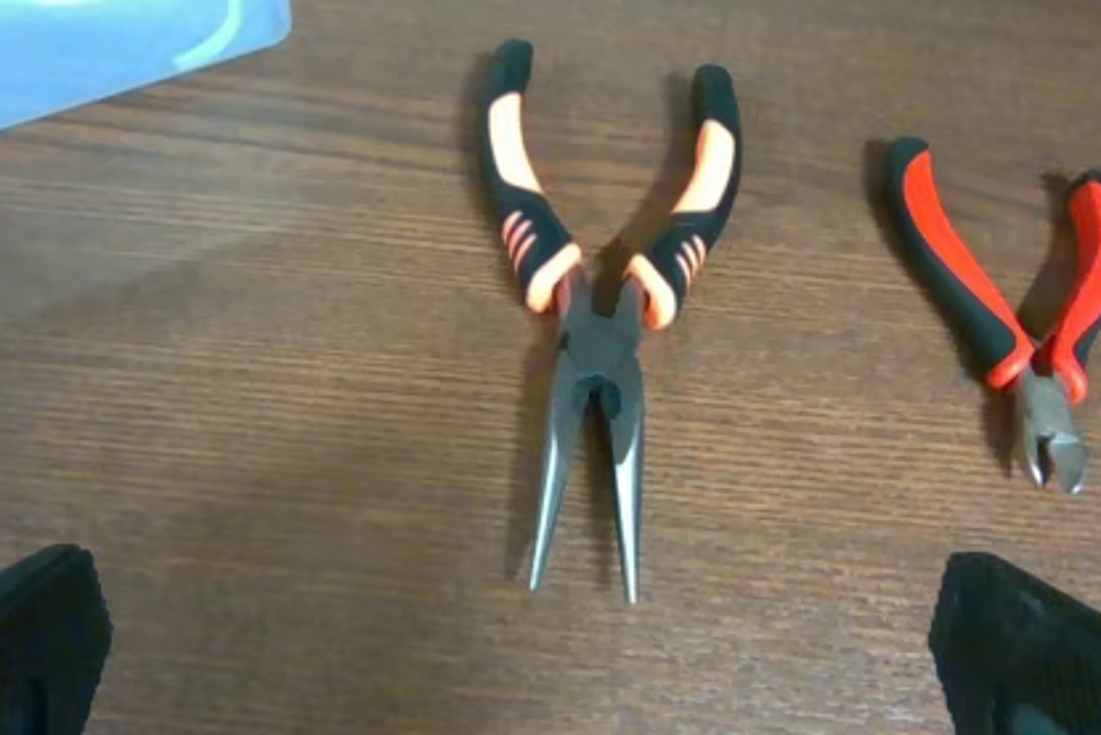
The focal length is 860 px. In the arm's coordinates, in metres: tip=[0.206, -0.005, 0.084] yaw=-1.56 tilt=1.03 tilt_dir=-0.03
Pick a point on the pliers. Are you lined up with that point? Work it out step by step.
Pliers: pixel (598, 372)
Spot straight below the gripper: (479, 717)
Gap right in the image: about 0.026 m
Gap up in the image: about 0.074 m
Image right, in the arm's axes = (cos(yaw), sin(yaw)) = (cos(-1.56), sin(-1.56)) = (0.011, -1.000)
Image up, in the arm's axes = (-sin(yaw), cos(yaw)) = (1.000, 0.011)
Move = gap right * image right + gap up * image up = 0.026 * (0.011, -1.000) + 0.074 * (1.000, 0.011) = (0.074, -0.025) m
New position = tip + move = (0.206, -0.005) + (0.074, -0.025) = (0.280, -0.030) m
Length of the move = sqrt(0.074^2 + (-0.025)^2) = 0.078 m
Lined up (within 0.02 m)? 0.078 >= 0.02, so no
